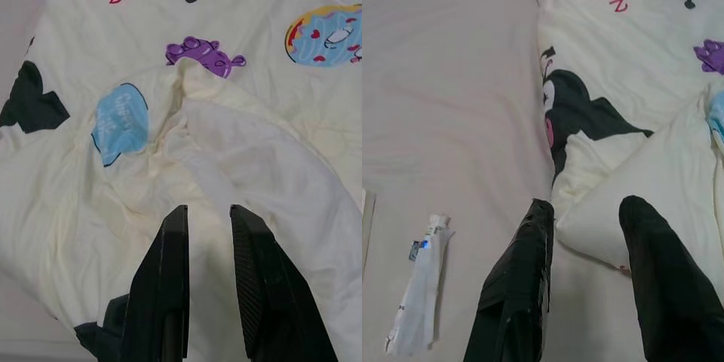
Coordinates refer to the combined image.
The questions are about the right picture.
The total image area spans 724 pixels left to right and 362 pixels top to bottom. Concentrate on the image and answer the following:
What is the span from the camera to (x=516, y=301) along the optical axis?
0.203 feet

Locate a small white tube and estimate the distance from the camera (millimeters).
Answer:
(422, 291), 213 millimeters

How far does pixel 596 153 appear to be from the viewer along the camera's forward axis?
22.6 cm

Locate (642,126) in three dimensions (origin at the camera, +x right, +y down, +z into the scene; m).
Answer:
(0.081, -0.044, 0.245)

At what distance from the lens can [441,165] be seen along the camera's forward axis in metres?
0.273

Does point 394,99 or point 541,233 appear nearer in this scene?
point 541,233

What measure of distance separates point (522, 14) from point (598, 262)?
310mm

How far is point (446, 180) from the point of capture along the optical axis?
10.42 inches

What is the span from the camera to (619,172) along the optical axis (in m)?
0.193

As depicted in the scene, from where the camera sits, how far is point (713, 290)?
64 mm

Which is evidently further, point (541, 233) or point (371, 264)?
point (371, 264)

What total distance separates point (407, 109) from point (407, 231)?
5.22 inches

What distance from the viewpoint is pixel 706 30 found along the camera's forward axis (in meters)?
0.297

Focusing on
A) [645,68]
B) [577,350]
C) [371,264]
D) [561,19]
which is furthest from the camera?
[561,19]

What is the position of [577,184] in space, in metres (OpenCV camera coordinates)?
(0.025, 0.003, 0.214)

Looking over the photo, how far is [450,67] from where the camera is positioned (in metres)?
0.338

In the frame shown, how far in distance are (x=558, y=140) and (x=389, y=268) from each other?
0.522 feet

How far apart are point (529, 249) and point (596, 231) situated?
113mm
